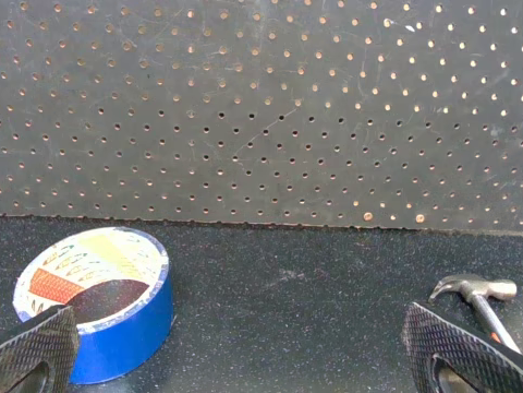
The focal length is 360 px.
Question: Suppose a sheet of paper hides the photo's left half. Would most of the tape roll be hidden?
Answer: yes

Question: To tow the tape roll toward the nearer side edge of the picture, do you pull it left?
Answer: yes

